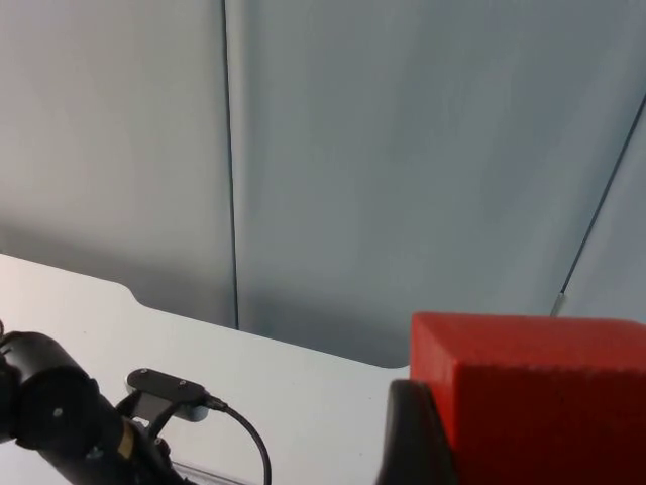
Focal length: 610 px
Let me know whether the partition wall located at x=404, y=153 is farther from the camera than 52 centimetres.
(a) Yes (b) No
Answer: a
The red cube located at x=535, y=395 is how far from the camera?
(a) 3 centimetres (b) 17 centimetres (c) 9 centimetres (d) 5 centimetres
Answer: c
From the camera's viewpoint, is pixel x=329, y=77 closer in than pixel x=67, y=204?
(a) No (b) Yes
Answer: b
Pixel x=58, y=303 or pixel x=629, y=456, farther from camera?
(a) pixel x=58, y=303 (b) pixel x=629, y=456
Answer: a
Estimate the camera's range to pixel x=339, y=411.
(a) 44 centimetres (b) 118 centimetres (c) 72 centimetres
Answer: c
What is the depth value of pixel x=272, y=290?
(a) 42 centimetres (b) 84 centimetres
Answer: b
